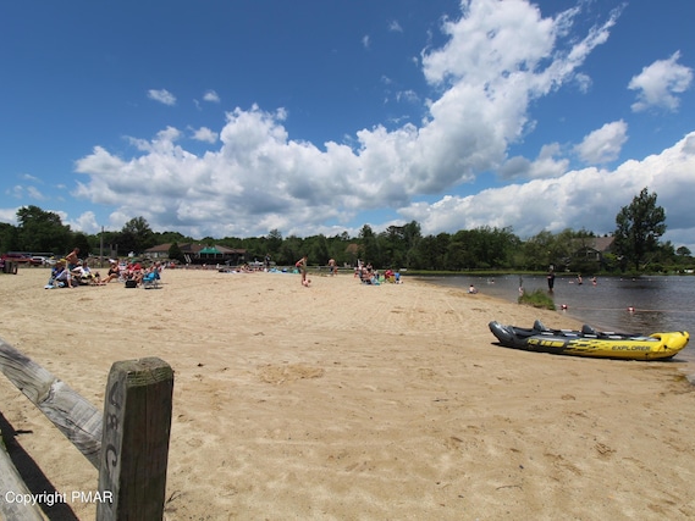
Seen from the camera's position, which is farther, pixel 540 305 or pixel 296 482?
pixel 540 305

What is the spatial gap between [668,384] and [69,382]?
9644mm

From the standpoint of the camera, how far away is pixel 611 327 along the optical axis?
1557 centimetres

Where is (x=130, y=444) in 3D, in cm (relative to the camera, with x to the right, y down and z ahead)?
(-78, 67, 141)

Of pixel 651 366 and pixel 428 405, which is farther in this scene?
pixel 651 366

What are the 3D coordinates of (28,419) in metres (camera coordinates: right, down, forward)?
(-3.34, 1.67, 4.09)

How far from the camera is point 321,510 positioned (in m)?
2.98

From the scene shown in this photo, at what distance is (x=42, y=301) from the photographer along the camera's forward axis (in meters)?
12.9

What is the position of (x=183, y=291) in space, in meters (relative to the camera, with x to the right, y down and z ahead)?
(-7.25, 1.38, 17.31)

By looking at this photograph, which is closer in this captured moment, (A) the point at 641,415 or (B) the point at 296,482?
(B) the point at 296,482

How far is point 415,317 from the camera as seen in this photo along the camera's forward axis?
1287 centimetres

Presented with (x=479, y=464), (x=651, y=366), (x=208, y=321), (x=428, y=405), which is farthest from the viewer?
(x=208, y=321)

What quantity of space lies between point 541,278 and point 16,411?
7166 cm

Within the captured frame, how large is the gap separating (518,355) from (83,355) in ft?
27.8

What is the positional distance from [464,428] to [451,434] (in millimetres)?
256

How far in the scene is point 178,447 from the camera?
3755 millimetres

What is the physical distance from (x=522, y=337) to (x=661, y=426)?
4565mm

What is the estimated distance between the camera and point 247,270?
45.9 metres

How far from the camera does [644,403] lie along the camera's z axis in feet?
19.1

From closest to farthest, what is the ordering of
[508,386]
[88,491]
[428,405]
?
[88,491] < [428,405] < [508,386]

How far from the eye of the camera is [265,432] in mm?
4176

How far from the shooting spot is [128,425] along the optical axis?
140cm

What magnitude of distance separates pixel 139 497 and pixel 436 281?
51.3 m
